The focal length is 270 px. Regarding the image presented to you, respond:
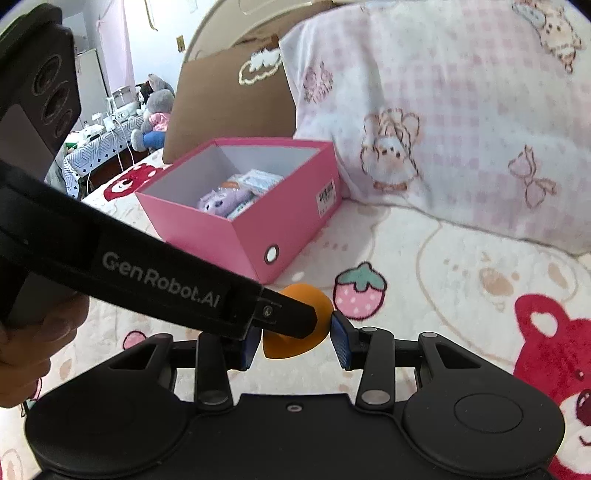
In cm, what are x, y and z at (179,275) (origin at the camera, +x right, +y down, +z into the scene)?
(-2.7, 0.4, 6.1)

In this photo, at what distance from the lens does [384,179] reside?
37.0 centimetres

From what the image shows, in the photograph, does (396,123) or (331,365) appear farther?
(396,123)

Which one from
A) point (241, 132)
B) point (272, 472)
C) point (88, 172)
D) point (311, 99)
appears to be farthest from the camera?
point (88, 172)

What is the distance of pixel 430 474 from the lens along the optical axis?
1.32 inches

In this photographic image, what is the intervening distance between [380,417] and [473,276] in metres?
0.275

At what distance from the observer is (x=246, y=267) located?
1.022 feet

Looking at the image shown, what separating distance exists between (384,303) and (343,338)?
18.6 centimetres

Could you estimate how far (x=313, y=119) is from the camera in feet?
1.402

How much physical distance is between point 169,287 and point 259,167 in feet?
1.497

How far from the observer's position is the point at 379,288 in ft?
0.939

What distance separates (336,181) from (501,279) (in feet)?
0.855

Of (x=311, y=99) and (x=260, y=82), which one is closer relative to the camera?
(x=311, y=99)

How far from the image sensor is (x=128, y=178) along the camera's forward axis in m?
0.799

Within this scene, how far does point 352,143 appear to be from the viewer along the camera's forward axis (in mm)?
376

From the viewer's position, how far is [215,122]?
2.091 ft

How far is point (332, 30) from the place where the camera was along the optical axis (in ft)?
1.128

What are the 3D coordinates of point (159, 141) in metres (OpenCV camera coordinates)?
(-0.645, -0.560, 1.141)

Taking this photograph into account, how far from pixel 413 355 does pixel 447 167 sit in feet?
1.016

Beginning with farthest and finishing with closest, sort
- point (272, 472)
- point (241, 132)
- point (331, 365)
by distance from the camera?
point (241, 132)
point (331, 365)
point (272, 472)

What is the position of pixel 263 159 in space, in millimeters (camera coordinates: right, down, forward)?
(-51, -171, 463)

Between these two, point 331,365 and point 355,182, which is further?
point 355,182

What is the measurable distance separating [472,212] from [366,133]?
7.21 inches
